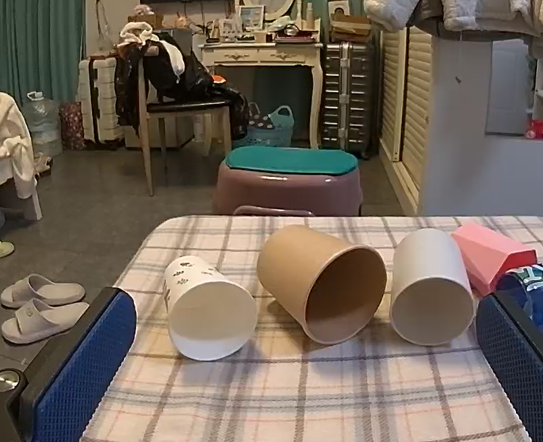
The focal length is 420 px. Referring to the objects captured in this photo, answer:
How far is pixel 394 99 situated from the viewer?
7.149 ft

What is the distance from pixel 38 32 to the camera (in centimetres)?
291.0

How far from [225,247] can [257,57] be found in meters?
2.10

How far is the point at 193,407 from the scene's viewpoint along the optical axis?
280 mm

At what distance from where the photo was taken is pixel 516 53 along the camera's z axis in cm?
128.3

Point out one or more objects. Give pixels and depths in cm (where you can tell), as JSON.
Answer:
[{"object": "pink box", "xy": [490, 253], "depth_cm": 36.3}, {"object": "plain white cup", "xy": [432, 287], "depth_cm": 30.8}, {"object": "checked tablecloth", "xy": [294, 415], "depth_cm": 27.4}, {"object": "brown paper cup", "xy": [324, 283]}, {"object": "white printed paper cup", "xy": [207, 307], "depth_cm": 31.5}]

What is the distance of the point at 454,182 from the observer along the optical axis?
1349 millimetres

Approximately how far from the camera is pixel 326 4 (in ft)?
8.12

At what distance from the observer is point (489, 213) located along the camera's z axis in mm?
1381

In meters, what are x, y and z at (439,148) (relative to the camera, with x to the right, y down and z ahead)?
(0.564, -0.238, 1.307)

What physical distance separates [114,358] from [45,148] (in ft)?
9.78

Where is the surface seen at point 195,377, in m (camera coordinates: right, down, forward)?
(-0.061, 0.124, 0.310)

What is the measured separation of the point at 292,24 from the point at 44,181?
5.980 ft

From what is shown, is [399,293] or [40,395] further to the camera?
[399,293]

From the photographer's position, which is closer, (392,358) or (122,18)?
(392,358)

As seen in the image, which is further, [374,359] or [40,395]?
[374,359]

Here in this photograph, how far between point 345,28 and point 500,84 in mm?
1226

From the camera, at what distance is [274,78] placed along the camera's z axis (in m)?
2.60
